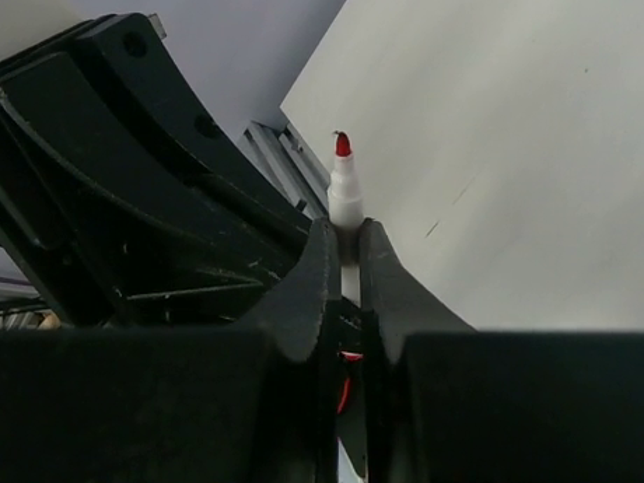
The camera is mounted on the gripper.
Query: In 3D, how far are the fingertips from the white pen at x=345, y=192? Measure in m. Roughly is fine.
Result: 0.02 m
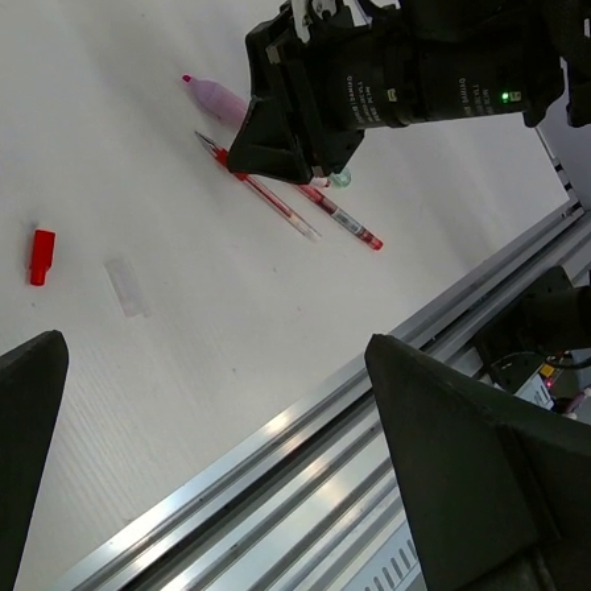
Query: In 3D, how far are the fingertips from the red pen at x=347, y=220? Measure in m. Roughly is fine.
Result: 0.33 m
